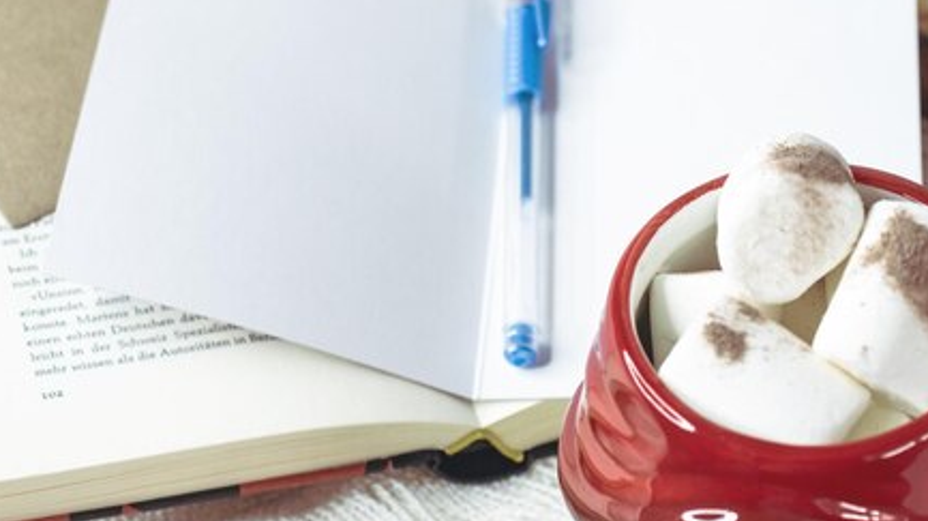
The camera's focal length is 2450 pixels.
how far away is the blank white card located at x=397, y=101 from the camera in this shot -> 75.1 centimetres.
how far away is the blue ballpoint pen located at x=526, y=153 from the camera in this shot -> 73.7 centimetres.
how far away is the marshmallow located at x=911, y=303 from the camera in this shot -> 54.1 centimetres.
